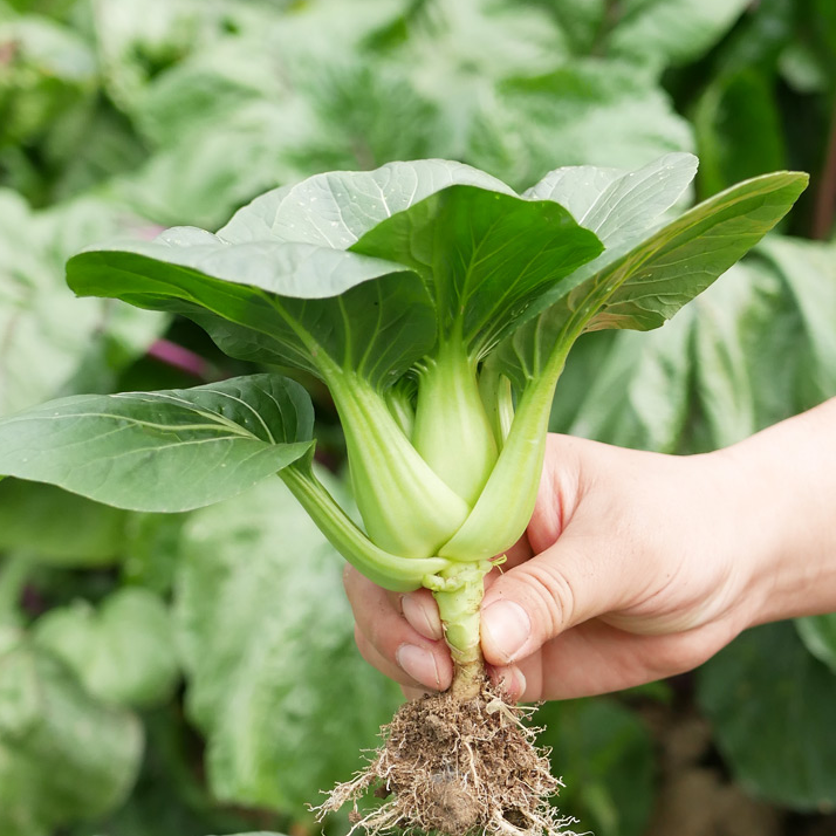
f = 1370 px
From the camera, how far is the broad dark green leaf at column 143, row 445?
a. 371 mm b. 184 mm c. 91 mm d. 747 mm
-> a
What is the depth value of the vegetable root at column 460, row 783?
a. 735 mm b. 405 mm
-> b
